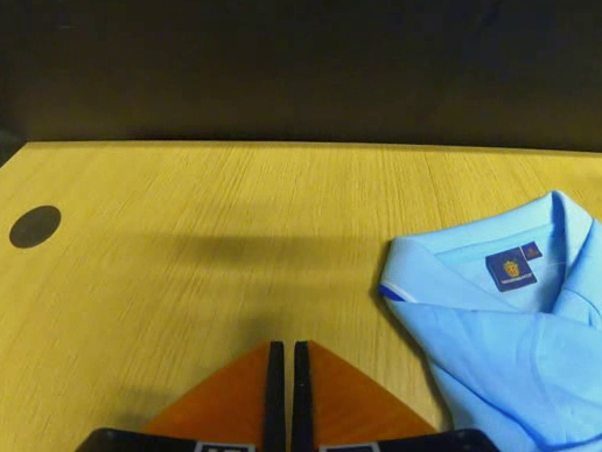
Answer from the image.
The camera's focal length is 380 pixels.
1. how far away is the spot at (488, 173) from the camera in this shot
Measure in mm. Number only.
270
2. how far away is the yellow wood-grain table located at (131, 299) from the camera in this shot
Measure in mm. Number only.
206
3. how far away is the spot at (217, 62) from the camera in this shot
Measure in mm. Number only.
224
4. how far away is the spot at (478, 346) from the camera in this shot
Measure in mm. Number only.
161
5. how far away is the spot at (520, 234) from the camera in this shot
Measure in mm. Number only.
218
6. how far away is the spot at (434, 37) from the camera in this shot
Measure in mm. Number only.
194
